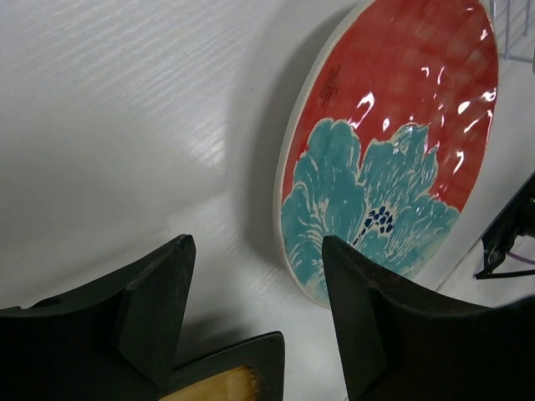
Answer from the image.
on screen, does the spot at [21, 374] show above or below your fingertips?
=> below
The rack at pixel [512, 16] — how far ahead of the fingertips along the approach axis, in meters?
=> 0.217
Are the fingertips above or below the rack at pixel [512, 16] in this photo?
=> below
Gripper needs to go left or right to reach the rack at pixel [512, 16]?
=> right
